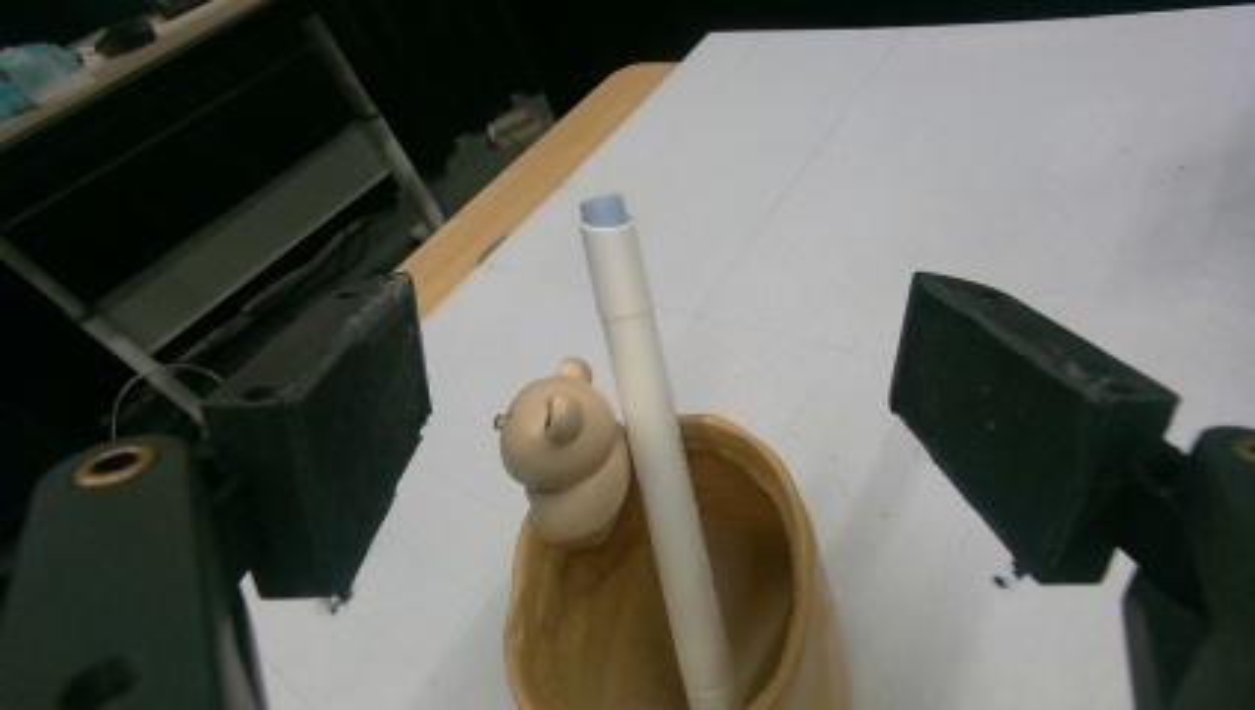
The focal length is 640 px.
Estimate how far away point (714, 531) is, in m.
0.189
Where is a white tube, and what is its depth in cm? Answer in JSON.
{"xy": [611, 249], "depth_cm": 14.3}
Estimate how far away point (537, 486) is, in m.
0.140
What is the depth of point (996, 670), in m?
0.166
